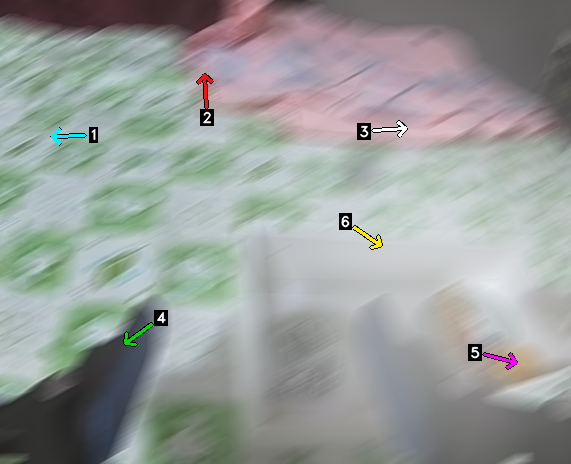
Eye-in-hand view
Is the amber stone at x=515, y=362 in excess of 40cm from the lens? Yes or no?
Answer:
no
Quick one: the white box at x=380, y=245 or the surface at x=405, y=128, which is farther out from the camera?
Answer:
the surface at x=405, y=128
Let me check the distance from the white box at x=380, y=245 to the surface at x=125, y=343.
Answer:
14.4cm
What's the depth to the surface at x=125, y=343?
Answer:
9.0cm
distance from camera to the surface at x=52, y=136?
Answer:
25.9cm
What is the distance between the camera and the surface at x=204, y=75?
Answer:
34.4cm
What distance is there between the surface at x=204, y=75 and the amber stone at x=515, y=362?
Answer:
34.3cm
